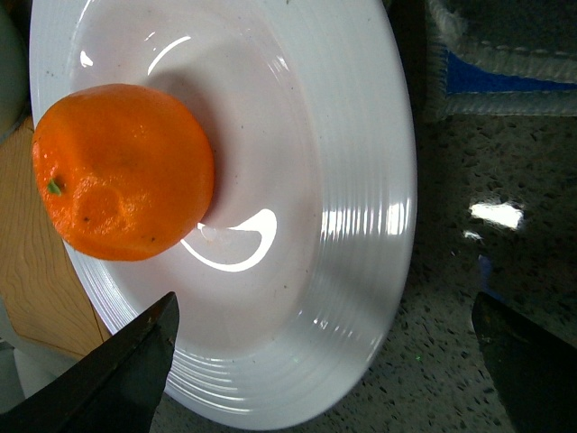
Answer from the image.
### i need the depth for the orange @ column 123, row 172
5.0 inches

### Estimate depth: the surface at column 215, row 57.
5.8 inches

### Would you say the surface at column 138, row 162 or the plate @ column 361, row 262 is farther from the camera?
The surface at column 138, row 162

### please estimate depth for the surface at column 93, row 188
5.0 inches

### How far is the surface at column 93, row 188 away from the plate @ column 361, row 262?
3.8 inches

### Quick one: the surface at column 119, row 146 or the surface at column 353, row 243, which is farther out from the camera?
The surface at column 119, row 146

